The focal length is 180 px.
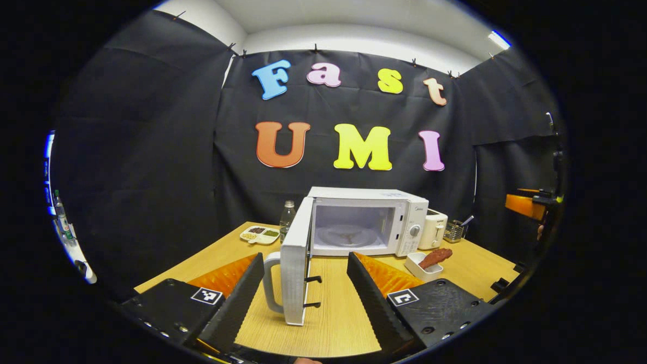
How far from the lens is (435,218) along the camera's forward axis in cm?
58.0

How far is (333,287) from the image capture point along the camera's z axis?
39.2 centimetres

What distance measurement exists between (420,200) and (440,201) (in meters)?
0.647

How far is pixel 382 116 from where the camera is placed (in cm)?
100.6

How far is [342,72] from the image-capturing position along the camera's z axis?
987 millimetres

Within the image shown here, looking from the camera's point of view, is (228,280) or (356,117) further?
(356,117)

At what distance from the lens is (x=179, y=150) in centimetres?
63.1

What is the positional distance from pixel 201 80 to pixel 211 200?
82.0 centimetres

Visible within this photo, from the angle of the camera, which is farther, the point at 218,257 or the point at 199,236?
the point at 199,236

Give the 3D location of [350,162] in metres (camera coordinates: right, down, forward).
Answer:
(0.158, -0.131, 0.999)

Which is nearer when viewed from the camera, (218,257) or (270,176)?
(218,257)

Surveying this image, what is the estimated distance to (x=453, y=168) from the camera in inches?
38.07

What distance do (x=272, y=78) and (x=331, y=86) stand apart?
40.5 cm

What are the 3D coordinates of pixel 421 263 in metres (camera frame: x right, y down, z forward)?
(0.314, 0.289, 0.432)

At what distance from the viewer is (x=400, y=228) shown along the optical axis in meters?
0.546

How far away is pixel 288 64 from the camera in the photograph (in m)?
0.952

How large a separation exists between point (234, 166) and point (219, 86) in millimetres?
615

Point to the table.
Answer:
[341, 324]
